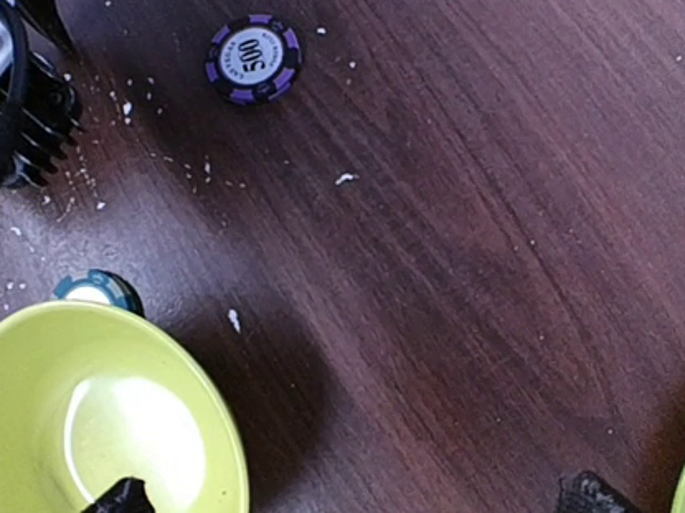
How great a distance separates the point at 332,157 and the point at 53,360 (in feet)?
0.432

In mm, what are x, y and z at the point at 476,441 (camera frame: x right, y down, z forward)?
(49, 69, 197)

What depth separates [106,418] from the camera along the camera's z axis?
0.656 feet

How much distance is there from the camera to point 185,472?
194mm

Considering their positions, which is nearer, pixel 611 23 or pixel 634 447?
pixel 634 447

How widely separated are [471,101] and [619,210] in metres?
0.074

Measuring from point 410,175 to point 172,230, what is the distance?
0.096 metres

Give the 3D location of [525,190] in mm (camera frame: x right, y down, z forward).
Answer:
(71, -25, 208)

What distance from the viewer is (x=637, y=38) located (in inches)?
8.36

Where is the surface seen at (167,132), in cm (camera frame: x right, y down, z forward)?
(-7.4, -5.1, 22.3)

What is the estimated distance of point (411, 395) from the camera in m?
0.201

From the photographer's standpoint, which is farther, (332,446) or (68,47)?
(68,47)

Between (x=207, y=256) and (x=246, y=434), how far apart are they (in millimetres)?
70

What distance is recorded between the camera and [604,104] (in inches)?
8.26

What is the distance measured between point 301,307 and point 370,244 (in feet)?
0.115

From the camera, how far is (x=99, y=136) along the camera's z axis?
225mm

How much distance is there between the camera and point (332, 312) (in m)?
0.208

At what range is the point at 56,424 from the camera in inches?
7.77

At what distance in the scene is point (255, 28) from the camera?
0.719 ft

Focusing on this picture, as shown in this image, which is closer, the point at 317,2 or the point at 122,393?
the point at 122,393

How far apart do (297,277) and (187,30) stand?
0.400 feet
